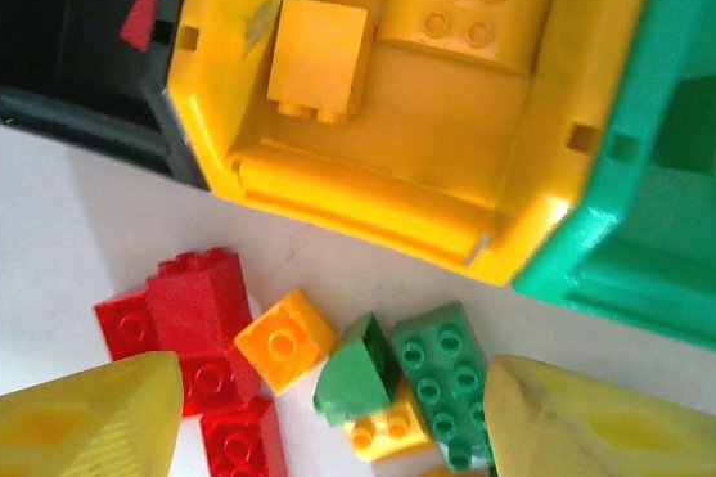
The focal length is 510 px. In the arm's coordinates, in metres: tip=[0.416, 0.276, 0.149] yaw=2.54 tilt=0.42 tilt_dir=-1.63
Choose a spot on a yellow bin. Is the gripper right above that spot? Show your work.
Yellow bin: at (343, 190)
Going straight down, the gripper lands at: (392, 258)
Offset right in the image ≈ -0.017 m
Offset up in the image ≈ 0.026 m
Image right, in the arm's axes = (cos(yaw), sin(yaw)) = (cos(2.54), sin(2.54)) = (-0.824, 0.566)
Image up, in the arm's axes = (-sin(yaw), cos(yaw)) = (-0.566, -0.824)
Move = offset right * image right + offset up * image up = -0.017 * (-0.824, 0.566) + 0.026 * (-0.566, -0.824) = (-0.001, -0.031) m
Goal = tip + move = (0.416, 0.276) + (-0.001, -0.031) = (0.415, 0.245) m
Length of the move = sqrt((-0.001)^2 + (-0.031)^2) = 0.031 m
Lined up (within 0.02 m)? 0.031 >= 0.02, so no
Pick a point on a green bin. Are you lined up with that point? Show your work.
Green bin: at (652, 211)
Going straight down, the gripper lands at: (392, 258)
Offset right in the image ≈ 0.097 m
Offset up in the image ≈ 0.017 m
Image right, in the arm's axes = (cos(yaw), sin(yaw)) = (cos(2.54), sin(2.54)) = (-0.824, 0.566)
Image up, in the arm's axes = (-sin(yaw), cos(yaw)) = (-0.566, -0.824)
Move = offset right * image right + offset up * image up = 0.097 * (-0.824, 0.566) + 0.017 * (-0.566, -0.824) = (-0.090, 0.041) m
Goal = tip + move = (0.416, 0.276) + (-0.090, 0.041) = (0.326, 0.317) m
Length of the move = sqrt((-0.090)^2 + 0.041^2) = 0.099 m
Lined up (within 0.02 m)? 0.099 >= 0.02, so no
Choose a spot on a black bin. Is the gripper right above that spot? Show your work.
Black bin: at (36, 43)
Going straight down, the gripper lands at: (392, 258)
Offset right in the image ≈ -0.171 m
Offset up in the image ≈ 0.089 m
Image right, in the arm's axes = (cos(yaw), sin(yaw)) = (cos(2.54), sin(2.54)) = (-0.824, 0.566)
Image up, in the arm's axes = (-sin(yaw), cos(yaw)) = (-0.566, -0.824)
Move = offset right * image right + offset up * image up = -0.171 * (-0.824, 0.566) + 0.089 * (-0.566, -0.824) = (0.091, -0.170) m
Goal = tip + move = (0.416, 0.276) + (0.091, -0.170) = (0.507, 0.106) m
Length of the move = sqrt(0.091^2 + (-0.170)^2) = 0.193 m
Lined up (within 0.02 m)? 0.193 >= 0.02, so no
